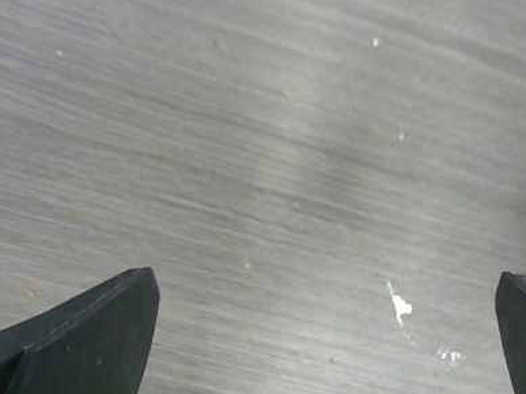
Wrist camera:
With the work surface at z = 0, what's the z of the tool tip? roughly 13.2 cm
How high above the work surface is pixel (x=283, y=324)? roughly 0.0 cm
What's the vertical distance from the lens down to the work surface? roughly 27.8 cm
